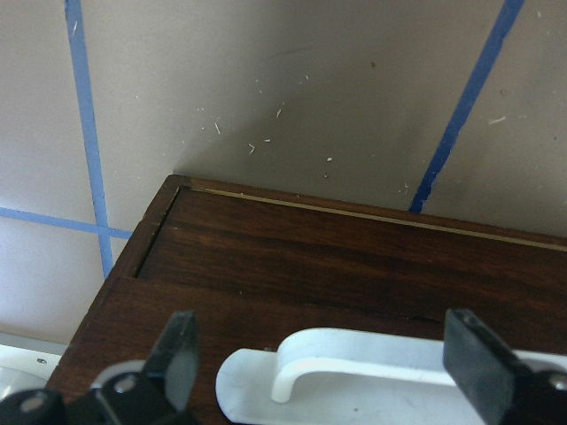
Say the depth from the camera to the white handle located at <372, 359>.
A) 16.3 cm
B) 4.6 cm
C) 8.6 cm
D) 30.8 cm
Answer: A
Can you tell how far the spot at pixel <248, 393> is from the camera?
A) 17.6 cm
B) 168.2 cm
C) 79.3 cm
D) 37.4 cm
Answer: A
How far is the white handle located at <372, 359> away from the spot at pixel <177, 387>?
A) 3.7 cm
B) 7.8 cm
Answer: B
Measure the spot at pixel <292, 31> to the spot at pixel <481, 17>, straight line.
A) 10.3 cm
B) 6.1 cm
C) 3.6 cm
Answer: A
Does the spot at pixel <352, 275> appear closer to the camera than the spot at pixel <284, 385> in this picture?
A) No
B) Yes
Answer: A
